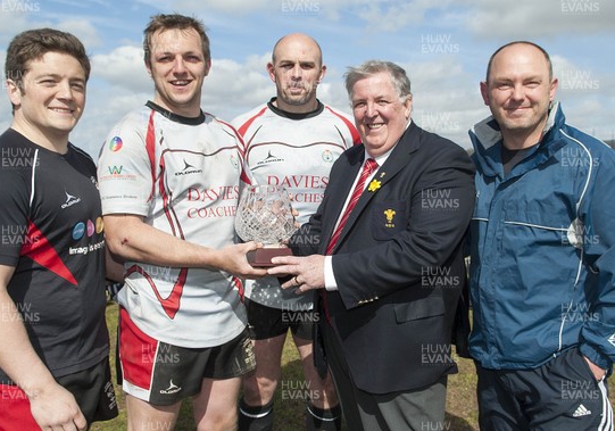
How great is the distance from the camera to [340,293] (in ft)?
8.85

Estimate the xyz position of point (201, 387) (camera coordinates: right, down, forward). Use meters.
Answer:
(-0.64, 1.04, 3.13)

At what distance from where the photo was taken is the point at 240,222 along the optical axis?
3089mm

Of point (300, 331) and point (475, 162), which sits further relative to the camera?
point (300, 331)

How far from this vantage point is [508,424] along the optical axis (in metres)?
2.86

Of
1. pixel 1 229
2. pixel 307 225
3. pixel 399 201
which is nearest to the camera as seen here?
pixel 1 229

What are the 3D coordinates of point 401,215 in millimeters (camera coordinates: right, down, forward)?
(494, 0, 2715)

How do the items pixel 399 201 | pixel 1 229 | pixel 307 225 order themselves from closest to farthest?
pixel 1 229, pixel 399 201, pixel 307 225

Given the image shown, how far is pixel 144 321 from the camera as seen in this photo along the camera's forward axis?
2917 mm

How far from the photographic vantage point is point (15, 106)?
8.55ft

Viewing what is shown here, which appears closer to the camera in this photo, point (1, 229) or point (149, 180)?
point (1, 229)

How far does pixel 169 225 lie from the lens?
2959 millimetres

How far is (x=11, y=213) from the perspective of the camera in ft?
7.59

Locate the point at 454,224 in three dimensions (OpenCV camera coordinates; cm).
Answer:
(74, 5, 262)

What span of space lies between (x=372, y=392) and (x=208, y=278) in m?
1.13

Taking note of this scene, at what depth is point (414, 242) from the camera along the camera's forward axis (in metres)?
2.58

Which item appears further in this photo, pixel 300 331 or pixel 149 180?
pixel 300 331

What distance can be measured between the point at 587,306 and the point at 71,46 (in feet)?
9.64

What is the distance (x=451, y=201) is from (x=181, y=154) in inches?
59.5

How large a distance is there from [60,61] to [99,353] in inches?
59.7

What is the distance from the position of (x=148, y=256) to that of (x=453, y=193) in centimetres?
165

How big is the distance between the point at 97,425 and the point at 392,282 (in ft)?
13.4

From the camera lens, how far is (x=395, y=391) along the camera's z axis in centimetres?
268
